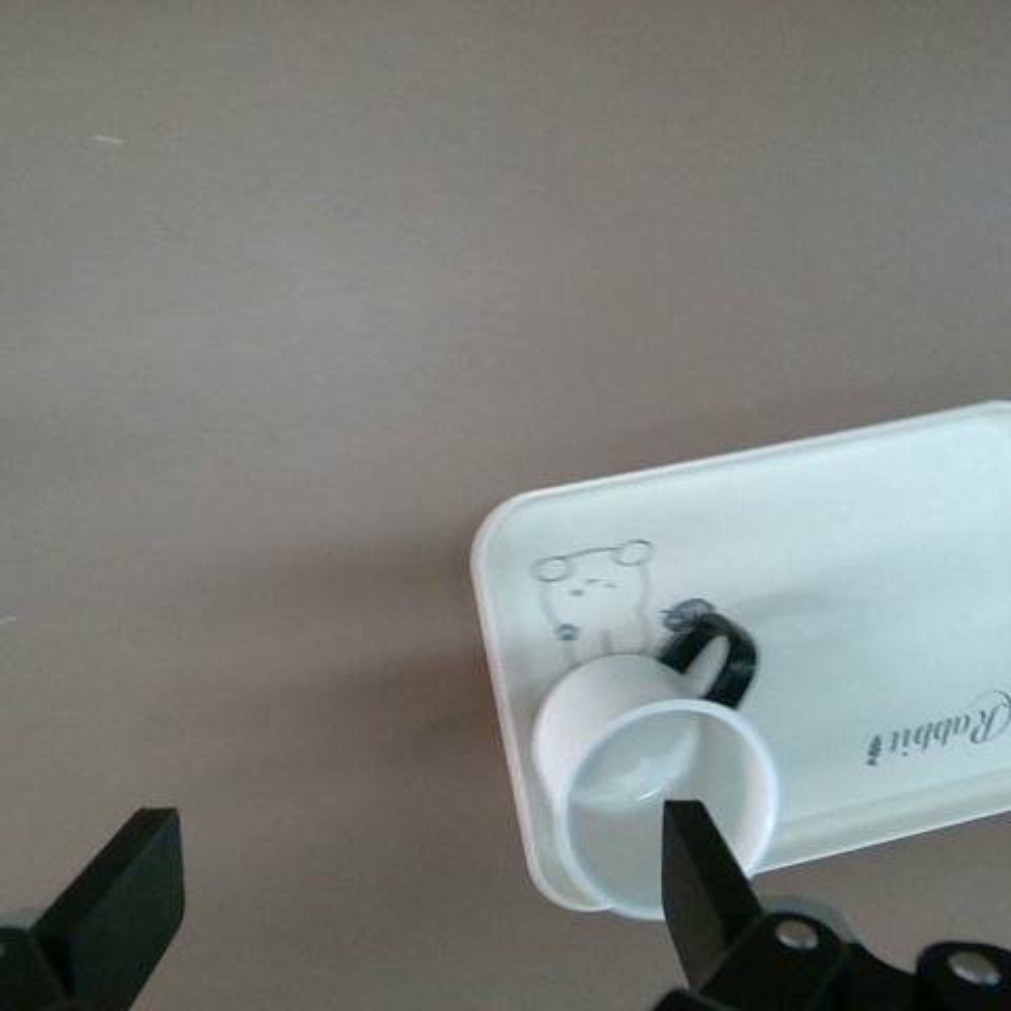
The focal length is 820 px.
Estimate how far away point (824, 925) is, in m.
0.10
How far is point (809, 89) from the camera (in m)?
0.40
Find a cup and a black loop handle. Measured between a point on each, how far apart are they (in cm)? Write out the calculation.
Cup: at (620, 774), depth ≈ 41.9 cm
Black loop handle: at (712, 626), depth ≈ 39.9 cm
Offset in the image plane ≈ 8.9 cm
Depth offset = 41.9 − 39.9 = 2.0 cm
Total distance = √(offset in the image plane² + depth offset²) = √(8.9² + 2.0²) = 9.1 cm
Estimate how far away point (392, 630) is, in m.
0.40
